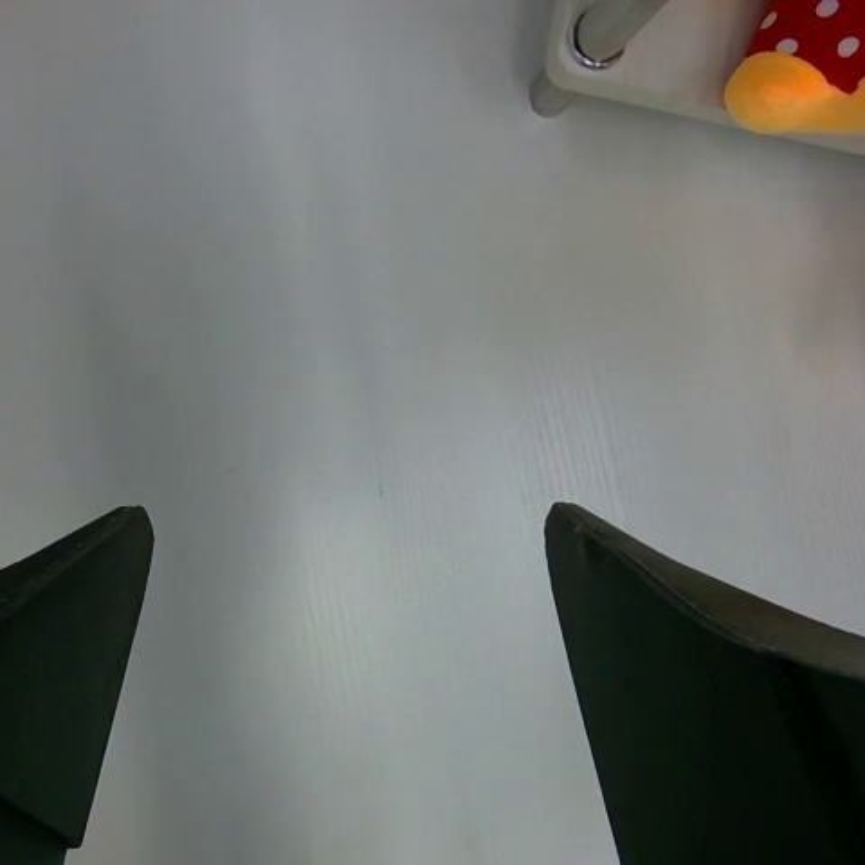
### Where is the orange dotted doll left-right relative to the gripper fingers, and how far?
right 8.4 in

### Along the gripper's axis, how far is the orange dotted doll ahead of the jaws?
9.8 in

